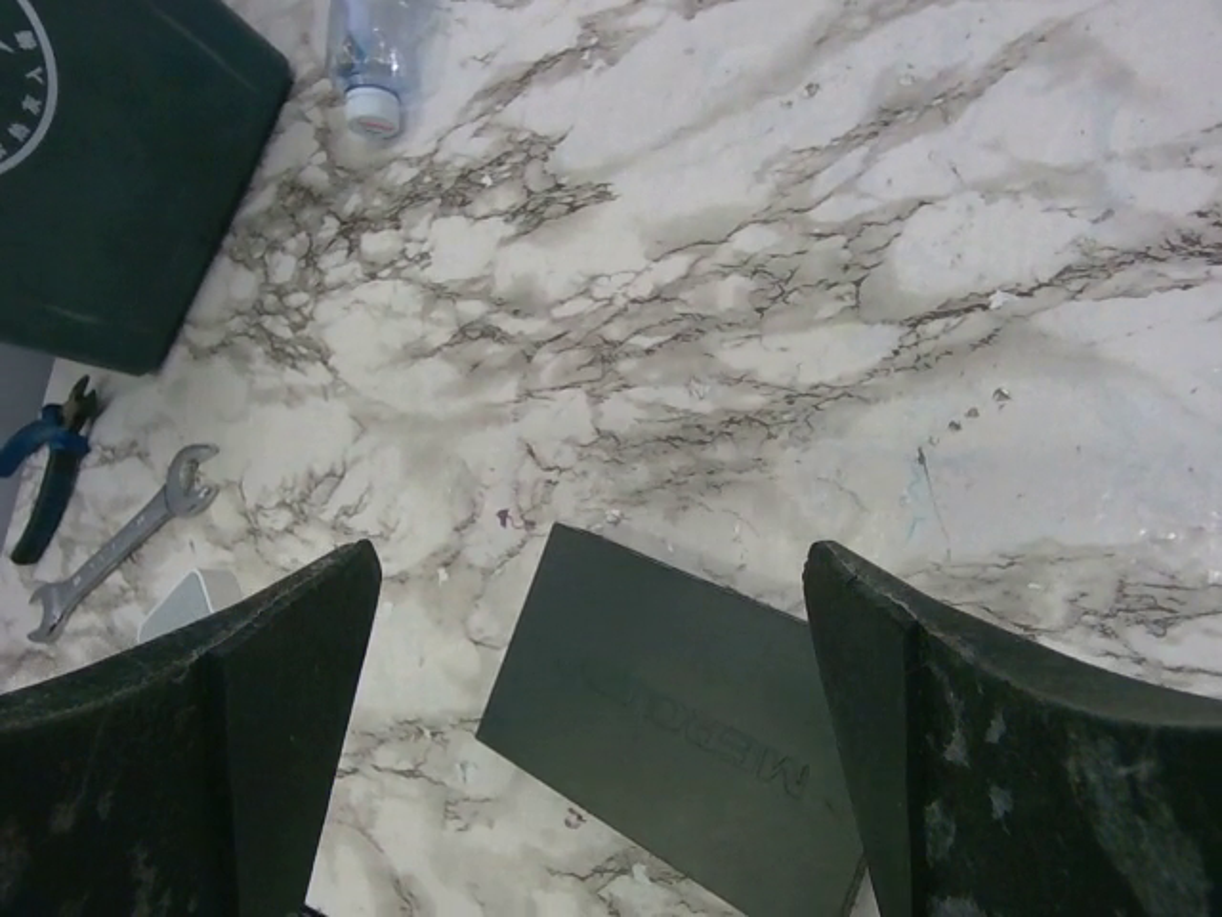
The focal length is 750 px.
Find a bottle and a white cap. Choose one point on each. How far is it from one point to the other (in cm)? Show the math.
Bottle: pixel (371, 33), depth ≈ 47.2 cm
White cap: pixel (371, 106), depth ≈ 44.6 cm
Gap in the image plane ≈ 6.0 cm
Depth gap = 47.2 − 44.6 = 2.6 cm
Distance = √(gap in the image plane² + depth gap²) = √(6.0² + 2.6²) = 6.5 cm
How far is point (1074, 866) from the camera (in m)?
0.064
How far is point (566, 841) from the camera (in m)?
0.317
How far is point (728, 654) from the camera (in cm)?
27.5
